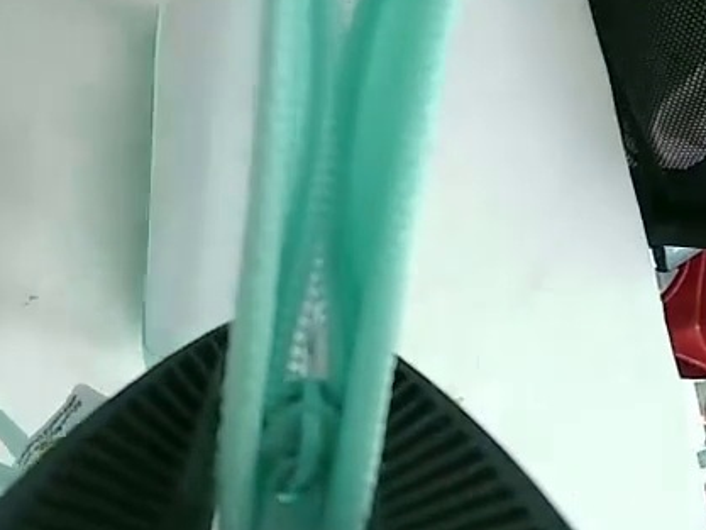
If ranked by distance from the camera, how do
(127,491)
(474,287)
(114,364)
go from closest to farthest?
1. (127,491)
2. (114,364)
3. (474,287)

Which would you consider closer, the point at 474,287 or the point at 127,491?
the point at 127,491

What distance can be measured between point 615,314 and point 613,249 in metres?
0.036

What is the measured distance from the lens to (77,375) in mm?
260

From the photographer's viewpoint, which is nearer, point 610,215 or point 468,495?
point 468,495

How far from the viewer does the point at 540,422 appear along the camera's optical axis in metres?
0.394

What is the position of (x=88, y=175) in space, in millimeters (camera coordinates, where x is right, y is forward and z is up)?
(-92, 262, 31)

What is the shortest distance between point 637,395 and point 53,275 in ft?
1.083

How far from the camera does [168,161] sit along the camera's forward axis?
279mm

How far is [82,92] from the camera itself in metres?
0.261

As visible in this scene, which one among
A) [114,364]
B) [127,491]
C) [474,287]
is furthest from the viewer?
[474,287]

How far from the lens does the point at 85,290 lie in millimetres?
261

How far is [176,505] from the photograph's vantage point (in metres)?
0.094

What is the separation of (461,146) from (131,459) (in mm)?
289

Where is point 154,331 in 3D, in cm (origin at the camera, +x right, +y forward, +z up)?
(-7.2, 27.4, -2.4)

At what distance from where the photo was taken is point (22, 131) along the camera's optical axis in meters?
0.249

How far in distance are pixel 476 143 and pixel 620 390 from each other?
168 mm

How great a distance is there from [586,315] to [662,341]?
0.072m

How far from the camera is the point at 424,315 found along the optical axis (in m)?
0.349

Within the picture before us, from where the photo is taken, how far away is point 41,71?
0.253 m

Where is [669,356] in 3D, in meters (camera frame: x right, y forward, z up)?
(0.188, 0.463, -0.054)

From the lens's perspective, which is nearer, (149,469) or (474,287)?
(149,469)

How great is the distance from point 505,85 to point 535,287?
0.103 meters
